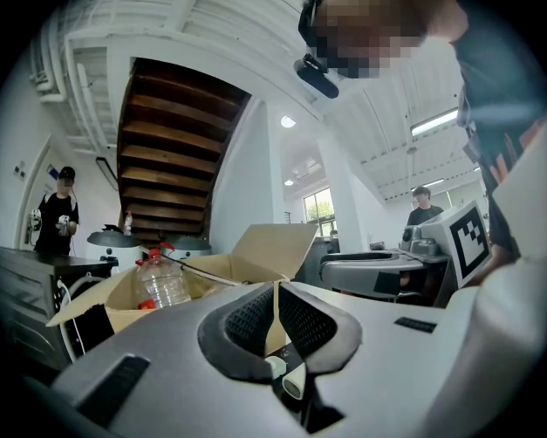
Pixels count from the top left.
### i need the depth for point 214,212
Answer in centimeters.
Around 209.2cm.

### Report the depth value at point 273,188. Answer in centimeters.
Around 85.2cm.

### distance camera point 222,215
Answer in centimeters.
Around 166.8cm.

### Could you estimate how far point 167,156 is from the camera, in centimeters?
Around 121.2cm.

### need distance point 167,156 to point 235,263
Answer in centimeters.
Around 148.0cm.

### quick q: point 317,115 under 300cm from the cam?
Yes.

